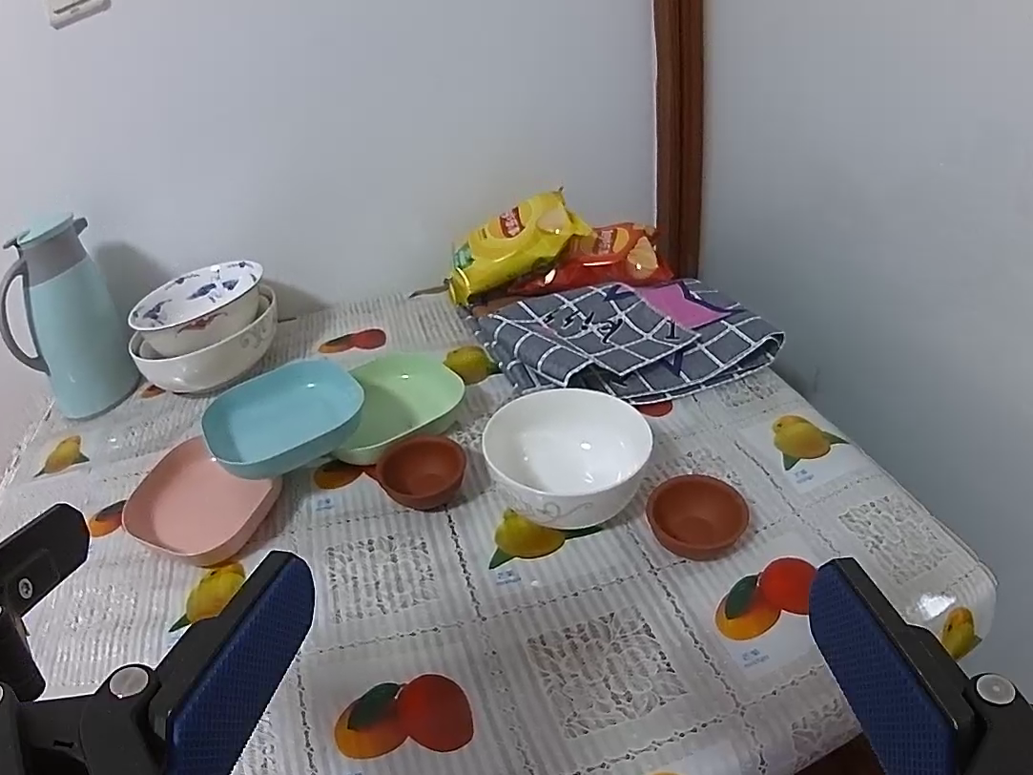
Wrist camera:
(1) In this image, which is closer: the white bowl at <568, 453> or the green plate?
Solution: Pretty sure it's the white bowl.
(2) I'd like to know the width of the white bowl at <568, 453>. In mm, please.
Solution: roughly 117mm
(3) How long do you think the yellow snack bag is, in mm?
Solution: About 168mm, I think.
(4) please estimate depth for the yellow snack bag
In mm, please.
Solution: 678mm from the camera.
